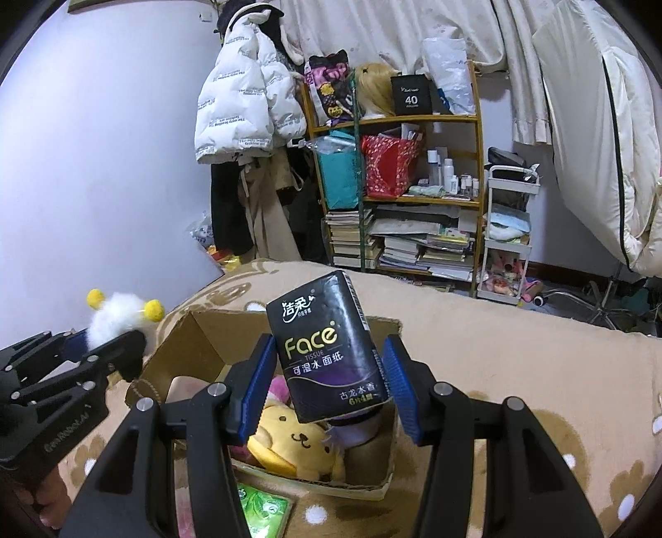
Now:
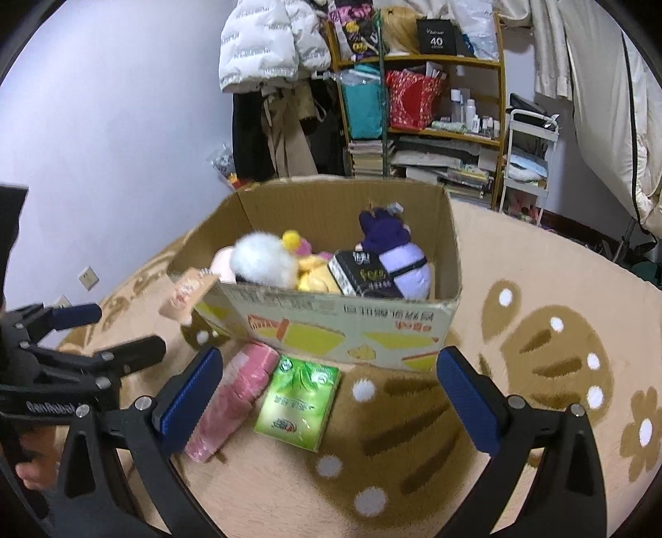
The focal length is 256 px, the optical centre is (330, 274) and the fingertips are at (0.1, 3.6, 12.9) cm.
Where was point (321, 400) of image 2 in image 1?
[272, 527]
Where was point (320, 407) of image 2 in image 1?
[271, 532]
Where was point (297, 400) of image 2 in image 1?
[251, 525]
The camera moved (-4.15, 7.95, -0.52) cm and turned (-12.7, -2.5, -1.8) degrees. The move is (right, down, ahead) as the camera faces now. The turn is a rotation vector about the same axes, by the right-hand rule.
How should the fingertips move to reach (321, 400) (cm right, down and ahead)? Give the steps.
In image 1: (272, 527)
Lens distortion: too large to triangulate
Depth ≈ 18.2 cm
Right of the camera ≈ -0.7 cm
Down from the camera ≈ 9.8 cm
From the fingertips = (right, down, depth) - fingertips = (-0.7, 9.8, 18.2) - (0.1, 3.6, 12.9) = (-0.8, 6.2, 5.3) cm
Between the fingers? no
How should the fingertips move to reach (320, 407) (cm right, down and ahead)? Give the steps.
In image 1: (271, 532)
Lens distortion: too large to triangulate
Depth ≈ 17.8 cm
Right of the camera ≈ -0.8 cm
Down from the camera ≈ 10.2 cm
From the fingertips = (right, down, depth) - fingertips = (-0.8, 10.2, 17.8) - (0.1, 3.6, 12.9) = (-0.9, 6.6, 4.9) cm
Between the fingers? no
